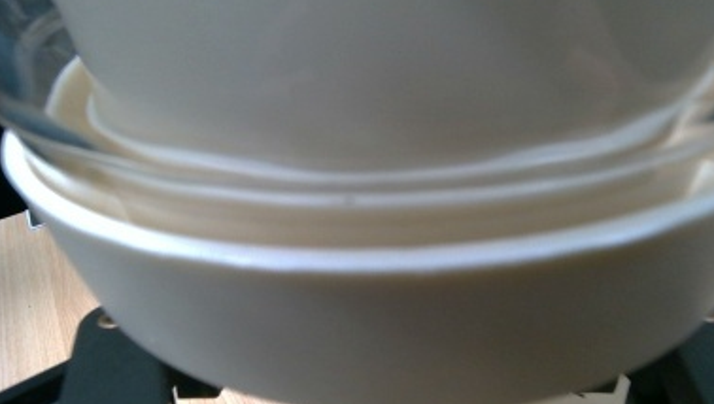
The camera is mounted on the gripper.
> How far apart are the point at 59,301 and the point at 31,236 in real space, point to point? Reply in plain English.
The distance from the point at 59,301 to the point at 31,236 is 10.0 centimeters.
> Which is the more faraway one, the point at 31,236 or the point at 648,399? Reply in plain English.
Between the point at 31,236 and the point at 648,399, the more distant from the lens is the point at 31,236.
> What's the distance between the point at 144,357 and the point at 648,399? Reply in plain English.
The distance of the point at 144,357 from the point at 648,399 is about 8.0 centimeters.
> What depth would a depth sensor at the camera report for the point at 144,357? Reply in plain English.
The point at 144,357 has a depth from the camera of 6.2 centimeters.
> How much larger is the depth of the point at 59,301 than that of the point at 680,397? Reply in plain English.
The additional distance from the camera to the point at 59,301, beyond the point at 680,397, is 21.9 centimeters.
